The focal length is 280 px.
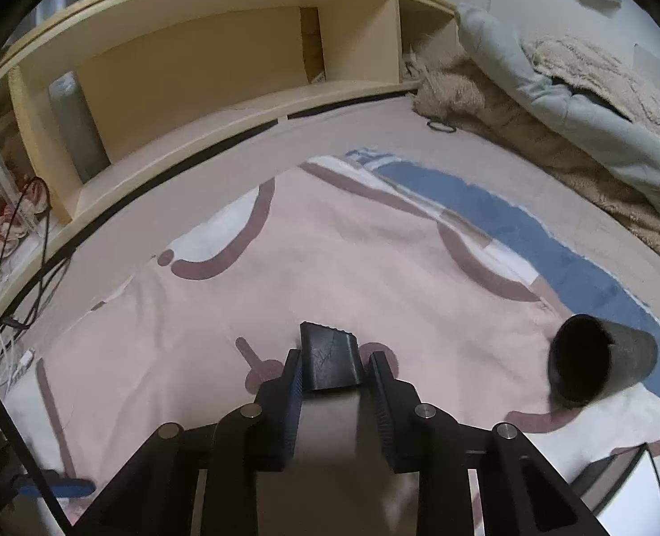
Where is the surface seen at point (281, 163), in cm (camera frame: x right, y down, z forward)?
(-5.3, -11.3, 28.2)

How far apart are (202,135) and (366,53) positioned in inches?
18.22

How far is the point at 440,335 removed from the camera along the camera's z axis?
0.131 m

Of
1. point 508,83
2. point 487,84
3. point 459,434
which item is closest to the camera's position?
point 459,434

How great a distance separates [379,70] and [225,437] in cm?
71.4

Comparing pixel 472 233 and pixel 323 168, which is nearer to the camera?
pixel 472 233

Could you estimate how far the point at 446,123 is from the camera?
15.28 inches

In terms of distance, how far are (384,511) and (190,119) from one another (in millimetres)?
662

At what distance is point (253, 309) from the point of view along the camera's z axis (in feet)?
0.466

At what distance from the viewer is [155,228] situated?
223 mm

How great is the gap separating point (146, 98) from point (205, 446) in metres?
0.612

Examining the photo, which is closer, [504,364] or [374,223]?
[504,364]

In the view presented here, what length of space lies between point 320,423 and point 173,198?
0.866ft

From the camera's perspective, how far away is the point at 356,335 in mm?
134

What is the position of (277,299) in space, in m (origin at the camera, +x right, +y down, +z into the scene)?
(-0.028, 0.017, 0.145)

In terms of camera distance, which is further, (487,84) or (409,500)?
(487,84)

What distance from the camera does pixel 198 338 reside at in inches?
5.20

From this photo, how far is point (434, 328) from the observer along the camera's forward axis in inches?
5.23

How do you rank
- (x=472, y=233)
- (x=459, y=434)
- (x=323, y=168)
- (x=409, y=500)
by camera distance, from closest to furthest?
(x=459, y=434)
(x=409, y=500)
(x=472, y=233)
(x=323, y=168)

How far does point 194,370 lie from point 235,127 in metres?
0.351

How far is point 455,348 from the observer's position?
0.126m

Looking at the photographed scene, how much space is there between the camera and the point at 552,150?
27.7 cm

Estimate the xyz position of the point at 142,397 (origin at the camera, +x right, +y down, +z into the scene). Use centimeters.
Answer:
(-10.1, 6.7, 11.0)
